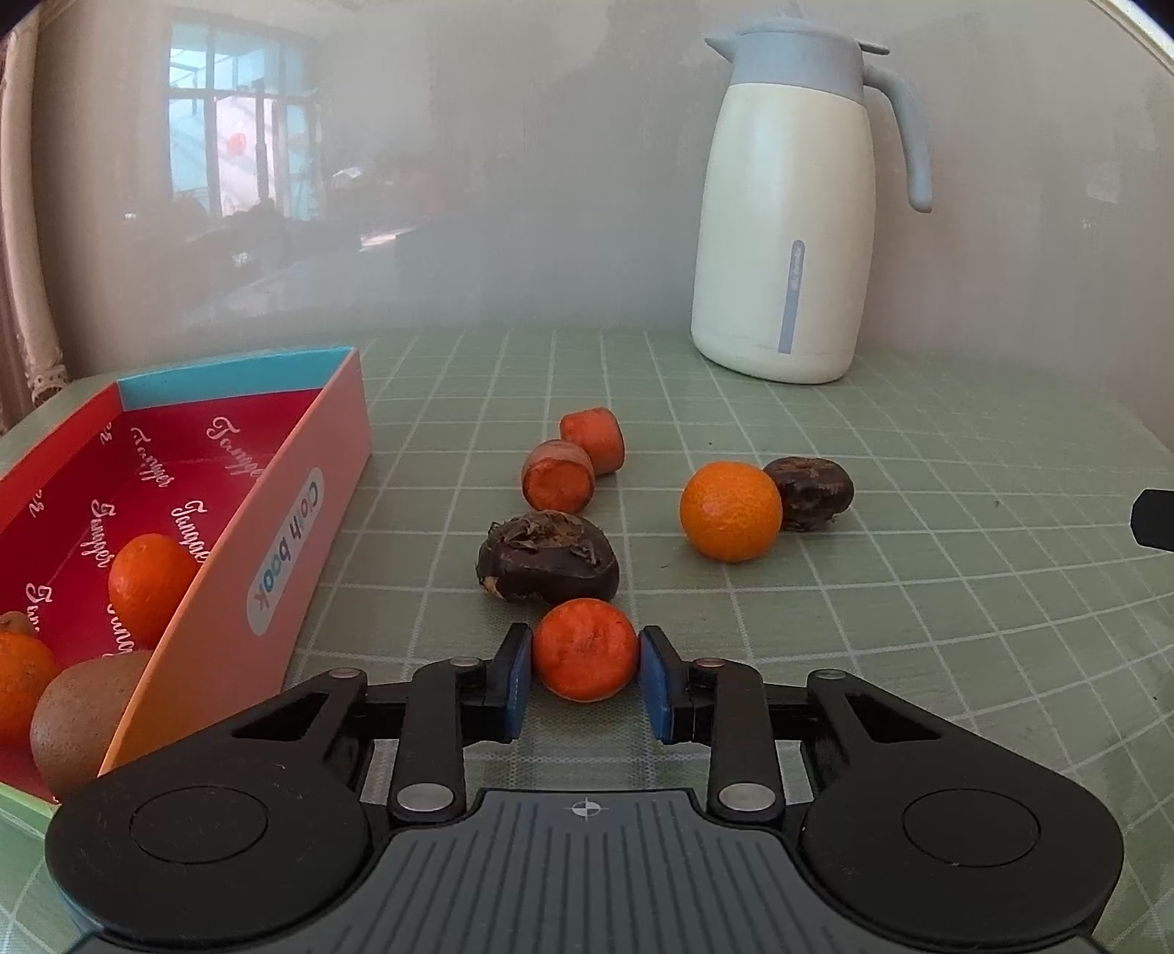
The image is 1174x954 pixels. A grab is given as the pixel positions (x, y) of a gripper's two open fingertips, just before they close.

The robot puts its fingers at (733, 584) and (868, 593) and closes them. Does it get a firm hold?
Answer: No

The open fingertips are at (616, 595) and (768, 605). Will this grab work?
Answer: No

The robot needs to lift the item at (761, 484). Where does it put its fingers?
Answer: [[659, 527], [790, 541]]

